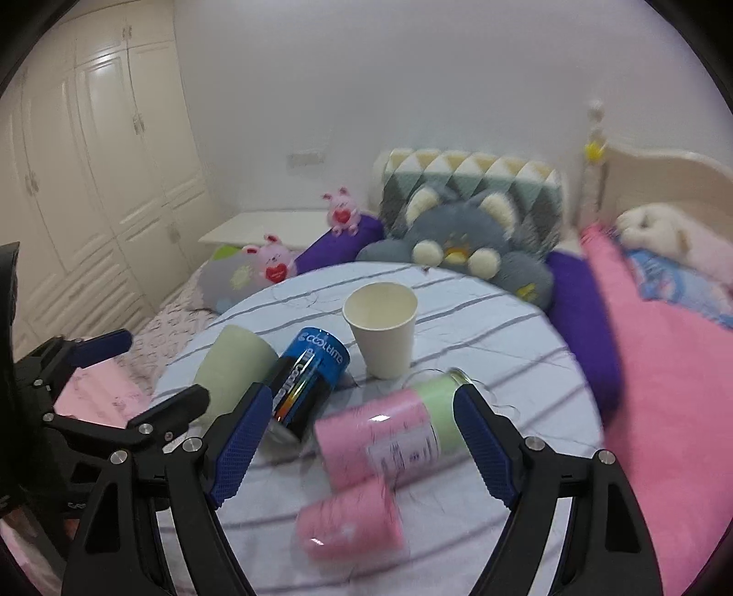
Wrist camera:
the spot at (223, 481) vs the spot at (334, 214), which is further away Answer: The spot at (334, 214)
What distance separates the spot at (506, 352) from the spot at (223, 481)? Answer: 0.316 m
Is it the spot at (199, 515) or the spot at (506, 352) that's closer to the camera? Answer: The spot at (199, 515)
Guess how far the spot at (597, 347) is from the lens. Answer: 0.427 m
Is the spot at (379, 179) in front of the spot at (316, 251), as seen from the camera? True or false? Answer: False
